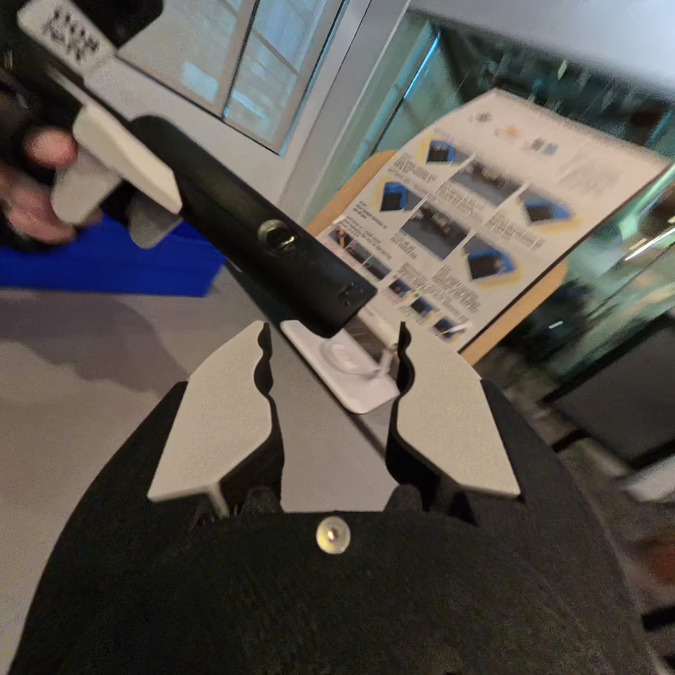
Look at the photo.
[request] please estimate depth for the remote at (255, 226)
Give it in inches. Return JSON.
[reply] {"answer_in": 5.9}
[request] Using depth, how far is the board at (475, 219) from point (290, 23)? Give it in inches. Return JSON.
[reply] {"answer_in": 130.6}
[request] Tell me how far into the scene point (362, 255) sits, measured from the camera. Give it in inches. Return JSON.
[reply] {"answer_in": 17.0}
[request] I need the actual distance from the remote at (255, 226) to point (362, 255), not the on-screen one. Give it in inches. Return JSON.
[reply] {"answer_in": 11.9}
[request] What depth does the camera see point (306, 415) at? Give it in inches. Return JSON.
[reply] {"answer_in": 15.3}
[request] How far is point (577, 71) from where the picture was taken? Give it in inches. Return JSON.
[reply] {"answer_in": 98.2}
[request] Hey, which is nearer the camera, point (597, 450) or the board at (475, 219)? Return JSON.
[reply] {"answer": "board at (475, 219)"}
